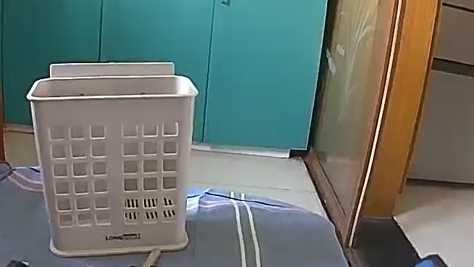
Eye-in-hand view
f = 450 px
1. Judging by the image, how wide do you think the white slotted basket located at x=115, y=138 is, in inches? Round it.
About 5 inches.
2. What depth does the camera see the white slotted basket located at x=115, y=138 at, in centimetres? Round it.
About 37 centimetres.
